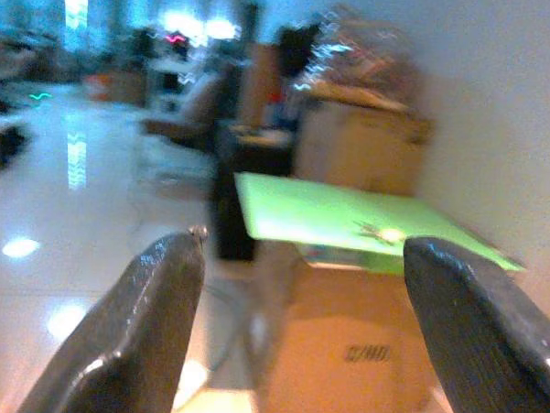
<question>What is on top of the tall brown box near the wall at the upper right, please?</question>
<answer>A shiny, clear plastic bag or wrapping</answer>
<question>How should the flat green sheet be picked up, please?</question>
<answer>Grip it gently by an overhanging edge and keep it level, since something small seems to be resting on top.</answer>
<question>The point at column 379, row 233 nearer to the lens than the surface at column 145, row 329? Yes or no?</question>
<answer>No.</answer>
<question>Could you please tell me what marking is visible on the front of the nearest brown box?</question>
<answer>There is a short row of dark printed characters, too blurry to read reliably.</answer>
